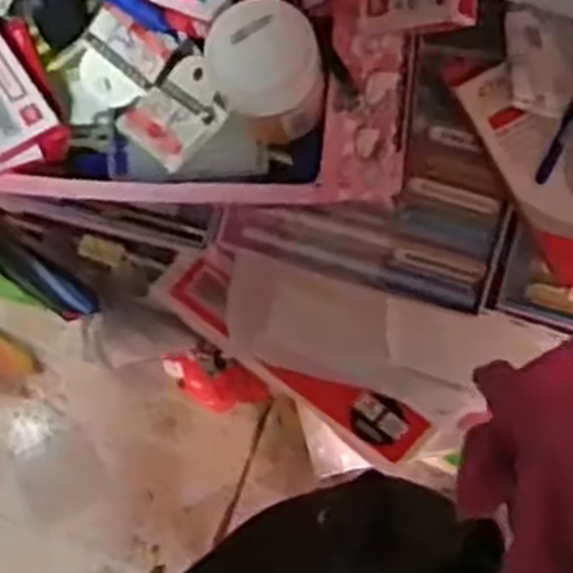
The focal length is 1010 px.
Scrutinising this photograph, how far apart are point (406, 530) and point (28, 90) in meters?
0.31

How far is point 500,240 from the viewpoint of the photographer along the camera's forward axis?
1.929 ft

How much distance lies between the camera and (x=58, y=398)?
4.888 ft

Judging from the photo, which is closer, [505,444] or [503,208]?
[505,444]

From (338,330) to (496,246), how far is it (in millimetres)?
238

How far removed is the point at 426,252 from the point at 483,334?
189mm

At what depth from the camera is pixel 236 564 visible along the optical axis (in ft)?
1.87

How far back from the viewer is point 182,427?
57.86 inches

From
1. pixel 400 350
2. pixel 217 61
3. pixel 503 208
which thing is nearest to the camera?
pixel 217 61

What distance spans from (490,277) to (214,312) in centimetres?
32.9

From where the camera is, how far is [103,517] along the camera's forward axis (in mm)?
1472

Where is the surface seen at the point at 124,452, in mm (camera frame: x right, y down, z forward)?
(-235, 241, 1480)

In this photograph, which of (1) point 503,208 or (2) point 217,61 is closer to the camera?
(2) point 217,61

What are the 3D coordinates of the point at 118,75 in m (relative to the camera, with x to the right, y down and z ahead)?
(-0.090, -0.113, 0.557)

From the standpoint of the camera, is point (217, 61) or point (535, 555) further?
point (217, 61)

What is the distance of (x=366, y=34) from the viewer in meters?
0.55

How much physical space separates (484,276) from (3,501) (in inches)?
42.45

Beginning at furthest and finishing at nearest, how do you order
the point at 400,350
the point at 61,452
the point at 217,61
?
the point at 61,452 > the point at 400,350 > the point at 217,61

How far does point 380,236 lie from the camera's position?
589 millimetres

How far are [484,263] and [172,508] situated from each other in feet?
3.20

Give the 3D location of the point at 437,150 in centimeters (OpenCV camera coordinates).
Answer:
(9.0, -8.1, 60.3)

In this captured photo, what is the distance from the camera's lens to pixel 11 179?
1.840 feet

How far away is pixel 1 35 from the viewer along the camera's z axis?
56.7 centimetres
